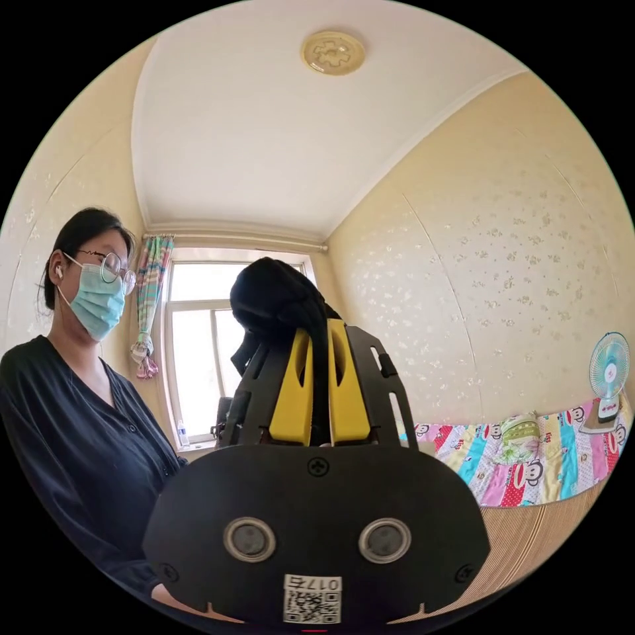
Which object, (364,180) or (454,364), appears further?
(364,180)

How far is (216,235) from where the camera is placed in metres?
1.929

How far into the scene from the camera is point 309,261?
2565 millimetres

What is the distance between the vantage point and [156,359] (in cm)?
136.0

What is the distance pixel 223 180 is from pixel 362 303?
2124 mm

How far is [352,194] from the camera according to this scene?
1.960 m

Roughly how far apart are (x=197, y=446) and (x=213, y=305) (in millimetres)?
1529

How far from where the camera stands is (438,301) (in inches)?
54.43

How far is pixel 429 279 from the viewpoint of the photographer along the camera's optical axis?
4.707 ft

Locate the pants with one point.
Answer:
(278,297)

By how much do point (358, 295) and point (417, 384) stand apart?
1.231m

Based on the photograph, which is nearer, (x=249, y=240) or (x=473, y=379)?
(x=473, y=379)

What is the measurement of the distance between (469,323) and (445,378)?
51.0cm

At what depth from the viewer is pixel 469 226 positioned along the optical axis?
1039mm

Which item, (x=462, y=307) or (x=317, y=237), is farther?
(x=317, y=237)

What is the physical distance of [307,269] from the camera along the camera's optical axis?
2620mm

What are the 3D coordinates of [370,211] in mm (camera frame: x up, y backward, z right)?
(1313, -1908, 620)

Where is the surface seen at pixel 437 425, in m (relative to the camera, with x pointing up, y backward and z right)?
(-0.942, -1.322, 1.089)

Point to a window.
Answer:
(198, 357)
